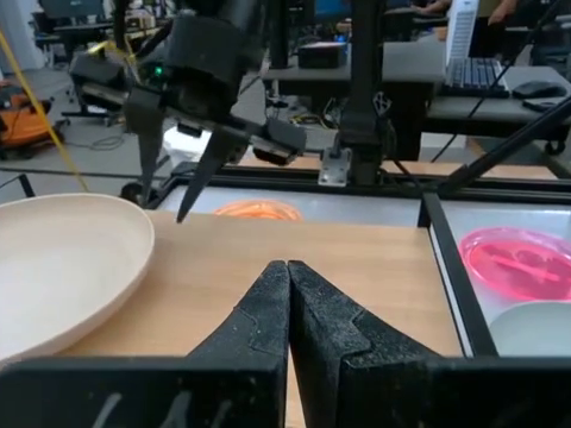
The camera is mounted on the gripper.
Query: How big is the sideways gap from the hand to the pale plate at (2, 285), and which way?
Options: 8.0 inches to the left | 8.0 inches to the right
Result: 8.0 inches to the left
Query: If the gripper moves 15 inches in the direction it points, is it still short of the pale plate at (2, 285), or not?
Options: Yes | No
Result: No
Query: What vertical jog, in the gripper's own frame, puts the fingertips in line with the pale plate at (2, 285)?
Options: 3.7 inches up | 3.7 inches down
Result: 3.7 inches down
